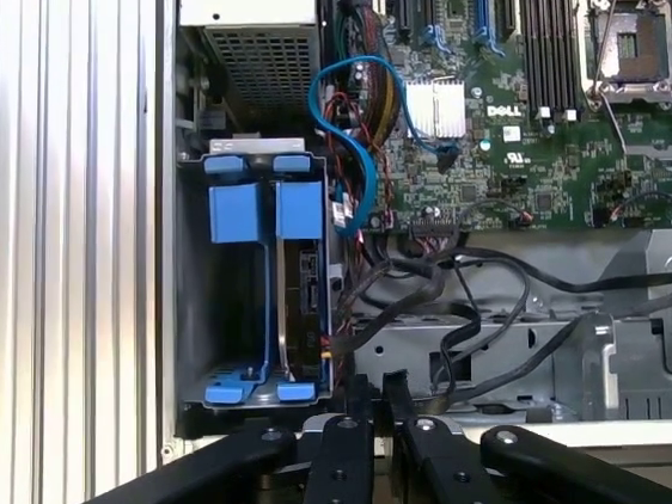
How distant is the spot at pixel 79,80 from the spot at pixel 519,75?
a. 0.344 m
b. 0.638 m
a
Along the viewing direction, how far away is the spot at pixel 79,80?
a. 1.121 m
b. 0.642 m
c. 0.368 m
c
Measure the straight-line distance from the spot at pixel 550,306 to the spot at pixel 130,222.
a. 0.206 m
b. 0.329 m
b
